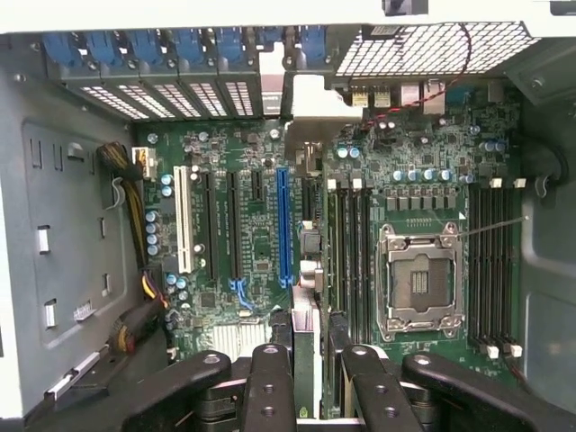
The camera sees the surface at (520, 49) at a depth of 21.7 centimeters.
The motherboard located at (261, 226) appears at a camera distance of 29.7 centimeters.
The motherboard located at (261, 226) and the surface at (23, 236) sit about 16.8 centimeters from each other.
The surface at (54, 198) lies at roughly 18.6 centimeters from the camera.
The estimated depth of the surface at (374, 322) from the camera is 30.5 centimeters.
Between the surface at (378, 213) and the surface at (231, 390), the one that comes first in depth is the surface at (231, 390).
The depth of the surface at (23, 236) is 16.2 centimeters.
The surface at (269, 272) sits 30.0 centimeters from the camera.
